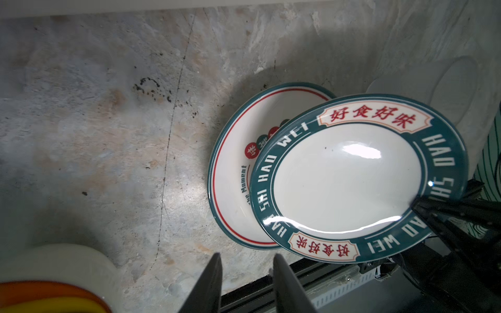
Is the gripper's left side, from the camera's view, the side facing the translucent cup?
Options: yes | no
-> no
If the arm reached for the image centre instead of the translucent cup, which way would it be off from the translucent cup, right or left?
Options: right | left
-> left
